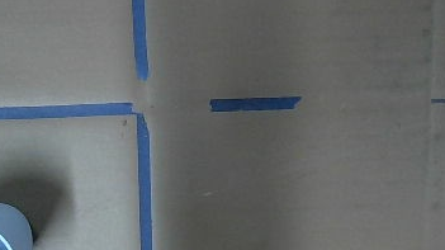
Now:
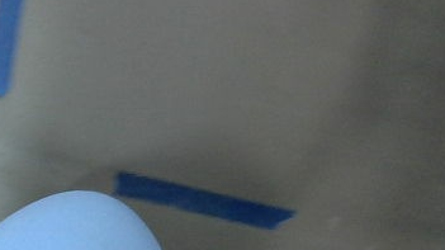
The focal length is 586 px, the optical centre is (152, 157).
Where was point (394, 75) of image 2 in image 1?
[330, 17]
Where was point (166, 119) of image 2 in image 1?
[227, 68]
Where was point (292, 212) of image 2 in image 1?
[299, 97]
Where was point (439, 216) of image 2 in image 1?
[372, 79]
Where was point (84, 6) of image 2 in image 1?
[175, 25]
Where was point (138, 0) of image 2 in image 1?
[200, 15]
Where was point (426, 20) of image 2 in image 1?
out of view
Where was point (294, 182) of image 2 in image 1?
[296, 81]
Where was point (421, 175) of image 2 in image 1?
[357, 61]
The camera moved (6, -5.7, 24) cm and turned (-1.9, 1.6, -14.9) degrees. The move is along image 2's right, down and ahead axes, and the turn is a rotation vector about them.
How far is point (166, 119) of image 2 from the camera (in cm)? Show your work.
Match in image 1: (227, 68)
Lens distortion: small
Without the rotation = (227, 68) rotated by (1.9, -1.6, 14.9) degrees = (234, 69)
Disparity in x = 234 - 166 = 68 px
Pixels from centre = 234 - 152 = 82 px
Depth = (focal length * move right - pixels from centre * move ahead) / disparity = (586 * 6 - 82 * 24) / 68 = (3516 - 1968) / 68 = 1548 / 68 = 22.8 cm
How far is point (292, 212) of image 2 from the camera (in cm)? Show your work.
Match in image 1: (299, 97)
Lens distortion: small
Without the rotation = (299, 97) rotated by (1.9, -1.6, 14.9) degrees = (295, 116)
Disparity in y = 116 - 212 = -96 px
Pixels from centre = 116 - 157 = -41 px
Depth = (focal length * move down - pixels from centre * move ahead) / disparity = (586 * (-5.7) - (-41) * 24) / (-96) = (-3340.2 - (-984)) / (-96) = -2356.2 / (-96) = 24.5 cm
